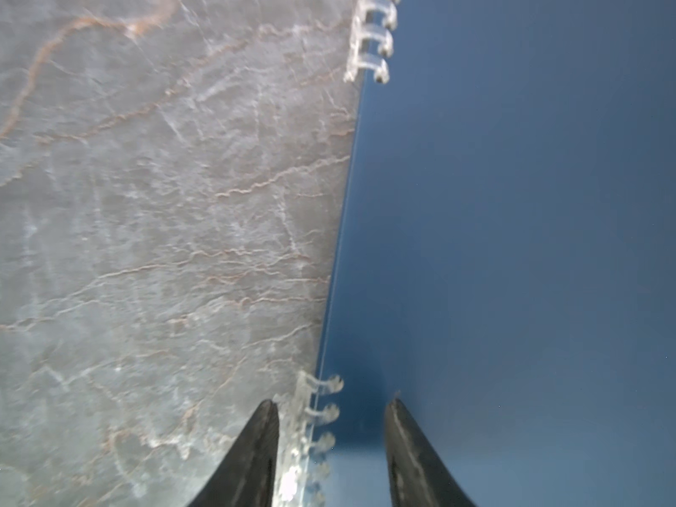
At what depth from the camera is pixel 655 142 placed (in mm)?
102

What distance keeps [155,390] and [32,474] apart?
6.5 cm

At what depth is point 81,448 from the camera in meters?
0.116

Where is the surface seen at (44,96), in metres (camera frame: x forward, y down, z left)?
(0.123, -0.065, 0.131)

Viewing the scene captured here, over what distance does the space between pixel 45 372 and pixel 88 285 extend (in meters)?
0.040

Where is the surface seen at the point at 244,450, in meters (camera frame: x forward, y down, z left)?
(0.071, 0.046, 0.023)

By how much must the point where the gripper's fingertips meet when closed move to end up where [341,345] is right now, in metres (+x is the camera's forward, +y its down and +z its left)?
(0.009, -0.019, -0.003)

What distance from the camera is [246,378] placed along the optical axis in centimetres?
11.2

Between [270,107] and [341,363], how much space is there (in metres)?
0.098

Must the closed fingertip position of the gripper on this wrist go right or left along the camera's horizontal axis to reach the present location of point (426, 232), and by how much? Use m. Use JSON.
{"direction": "right", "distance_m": 0.034}

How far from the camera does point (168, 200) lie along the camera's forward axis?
0.117 meters

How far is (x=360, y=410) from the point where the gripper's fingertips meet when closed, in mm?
12

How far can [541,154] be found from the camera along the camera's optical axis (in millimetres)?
104

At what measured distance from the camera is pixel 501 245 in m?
0.104

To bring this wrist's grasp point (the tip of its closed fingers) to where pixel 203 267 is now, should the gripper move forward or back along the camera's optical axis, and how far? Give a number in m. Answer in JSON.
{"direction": "forward", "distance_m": 0.019}

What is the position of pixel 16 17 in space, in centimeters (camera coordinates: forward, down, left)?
(12.5, -10.1, 14.7)

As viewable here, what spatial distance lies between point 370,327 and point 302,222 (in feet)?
0.150

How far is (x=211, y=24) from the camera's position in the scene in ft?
0.386

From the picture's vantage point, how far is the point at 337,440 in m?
0.102

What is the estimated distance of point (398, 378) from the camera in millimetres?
103

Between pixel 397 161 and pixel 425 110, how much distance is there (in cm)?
2.0

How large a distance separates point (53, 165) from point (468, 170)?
0.174 m
